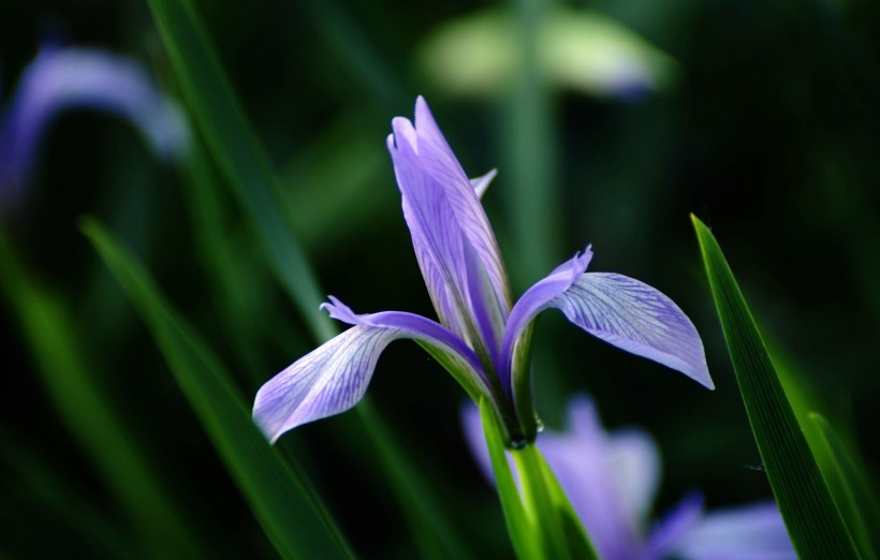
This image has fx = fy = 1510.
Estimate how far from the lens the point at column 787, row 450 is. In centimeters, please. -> approximately 20.3 centimeters
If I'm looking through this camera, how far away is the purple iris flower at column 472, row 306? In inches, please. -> approximately 8.9 inches
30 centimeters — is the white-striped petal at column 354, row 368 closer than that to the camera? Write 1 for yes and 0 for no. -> 1
